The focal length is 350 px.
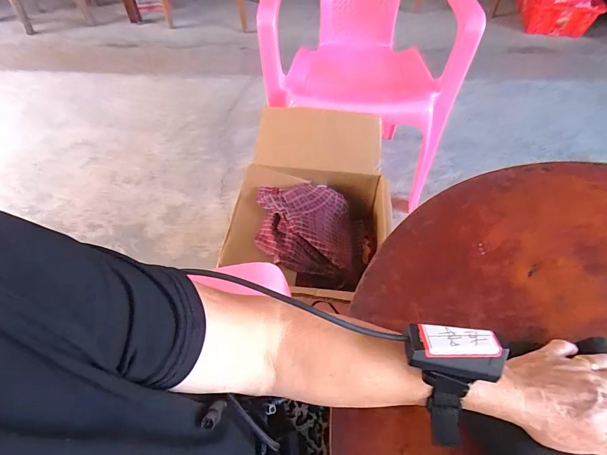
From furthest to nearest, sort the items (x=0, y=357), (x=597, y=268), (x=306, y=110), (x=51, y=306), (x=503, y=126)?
1. (x=503, y=126)
2. (x=306, y=110)
3. (x=597, y=268)
4. (x=51, y=306)
5. (x=0, y=357)

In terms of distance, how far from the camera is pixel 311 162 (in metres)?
0.967

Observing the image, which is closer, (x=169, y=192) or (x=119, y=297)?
(x=119, y=297)

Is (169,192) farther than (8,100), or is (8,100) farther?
(8,100)

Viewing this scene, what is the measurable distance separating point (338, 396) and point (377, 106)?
76.6 centimetres

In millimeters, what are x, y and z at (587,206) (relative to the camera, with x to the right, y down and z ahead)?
(414, -30, 515)

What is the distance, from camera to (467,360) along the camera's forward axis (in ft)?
0.865

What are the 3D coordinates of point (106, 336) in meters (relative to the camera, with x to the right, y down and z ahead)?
(-0.109, 0.061, 0.196)

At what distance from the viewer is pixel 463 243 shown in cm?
47.8

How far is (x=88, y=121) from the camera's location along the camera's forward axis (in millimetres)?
1400

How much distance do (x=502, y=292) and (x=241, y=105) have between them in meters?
1.264

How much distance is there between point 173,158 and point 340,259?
85.2 cm

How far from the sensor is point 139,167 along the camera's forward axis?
125.5 centimetres

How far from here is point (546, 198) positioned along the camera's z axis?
1.721 ft

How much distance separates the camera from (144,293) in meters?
0.221

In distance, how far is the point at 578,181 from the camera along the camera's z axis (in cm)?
55.0

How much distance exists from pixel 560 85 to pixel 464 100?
18.43 inches

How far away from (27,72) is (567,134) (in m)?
2.310

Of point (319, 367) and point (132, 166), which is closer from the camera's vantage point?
point (319, 367)

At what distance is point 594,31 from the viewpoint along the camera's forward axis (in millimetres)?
1638

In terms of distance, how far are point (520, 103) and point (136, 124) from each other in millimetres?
1570

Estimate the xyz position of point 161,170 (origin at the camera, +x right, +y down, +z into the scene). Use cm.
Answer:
(-50.8, -20.5, 126.3)

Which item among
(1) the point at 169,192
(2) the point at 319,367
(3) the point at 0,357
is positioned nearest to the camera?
(3) the point at 0,357
